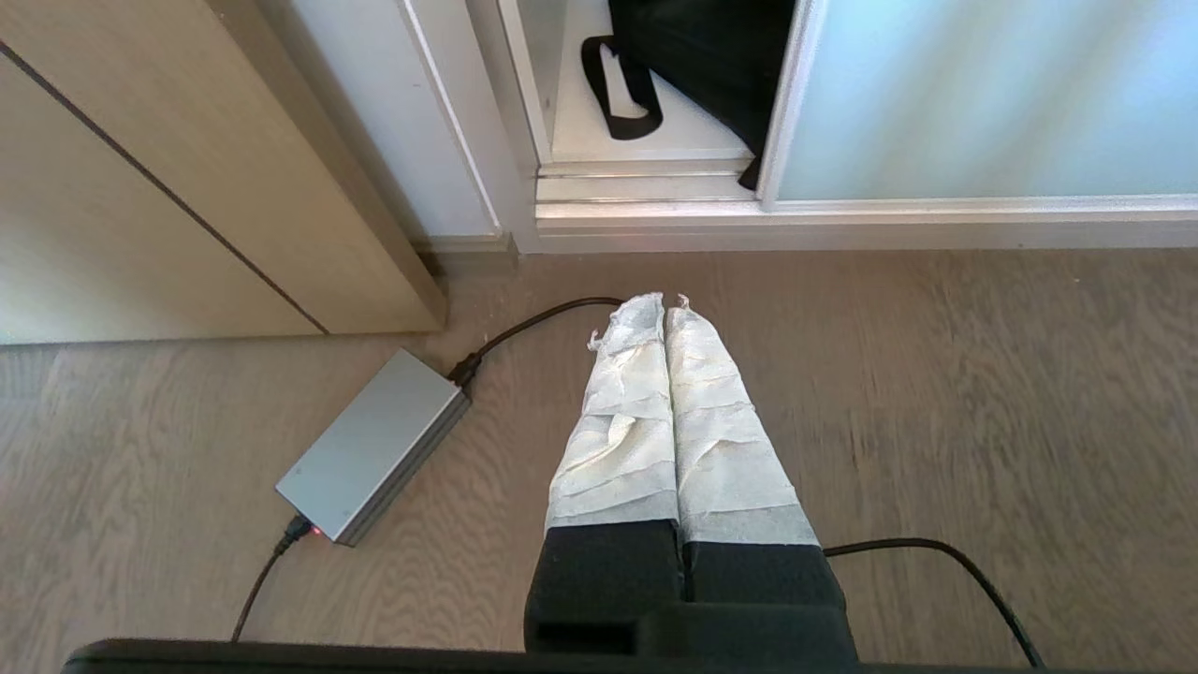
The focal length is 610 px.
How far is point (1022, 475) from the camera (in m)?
0.694
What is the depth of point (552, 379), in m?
0.794
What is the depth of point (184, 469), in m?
0.791
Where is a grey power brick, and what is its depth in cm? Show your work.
Pixel: (373, 445)
Edges: (309, 522), (440, 374)
Size in the image = sqrt((440 - 309)^2 + (522 - 374)^2) = 198 px
Physical size ≈ 22.1 cm
Depth = focal length * physical size / size in the image = 610 * 22.1 / 198 = 68.1 cm
